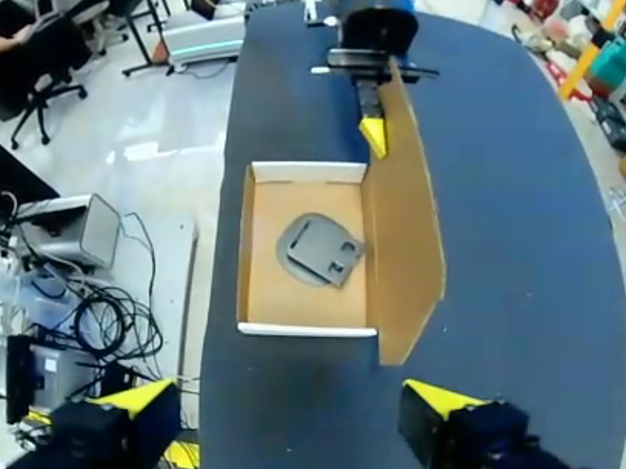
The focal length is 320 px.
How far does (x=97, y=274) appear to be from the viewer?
997 millimetres

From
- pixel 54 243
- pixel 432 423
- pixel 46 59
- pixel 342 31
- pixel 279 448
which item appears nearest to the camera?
pixel 432 423

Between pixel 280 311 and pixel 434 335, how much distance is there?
183mm

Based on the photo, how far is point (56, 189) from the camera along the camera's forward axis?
1.298 meters

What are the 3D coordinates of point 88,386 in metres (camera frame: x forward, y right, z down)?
(0.804, -0.754, 0.504)

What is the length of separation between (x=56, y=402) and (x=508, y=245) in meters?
1.179

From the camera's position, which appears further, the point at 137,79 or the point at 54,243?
the point at 137,79

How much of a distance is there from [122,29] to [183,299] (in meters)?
2.271

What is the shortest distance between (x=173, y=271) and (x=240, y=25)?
122.4cm

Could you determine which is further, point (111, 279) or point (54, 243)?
point (111, 279)

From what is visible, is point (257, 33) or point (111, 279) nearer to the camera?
point (257, 33)

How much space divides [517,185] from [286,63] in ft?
1.433

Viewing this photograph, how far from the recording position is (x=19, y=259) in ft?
2.747

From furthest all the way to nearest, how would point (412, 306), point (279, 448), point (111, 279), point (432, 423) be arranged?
point (111, 279)
point (279, 448)
point (412, 306)
point (432, 423)

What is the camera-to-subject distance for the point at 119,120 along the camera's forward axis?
1.460 metres

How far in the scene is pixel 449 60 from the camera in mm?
548

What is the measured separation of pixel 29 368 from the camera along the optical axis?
64.3cm

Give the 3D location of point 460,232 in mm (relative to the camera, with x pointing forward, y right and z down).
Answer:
(400, 198, -5)

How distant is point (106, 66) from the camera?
1.681 metres

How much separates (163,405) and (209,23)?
5.658 ft

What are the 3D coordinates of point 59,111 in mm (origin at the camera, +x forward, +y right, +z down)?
(1538, -1649, -877)

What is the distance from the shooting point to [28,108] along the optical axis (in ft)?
4.537

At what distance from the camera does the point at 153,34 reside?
179.7 centimetres
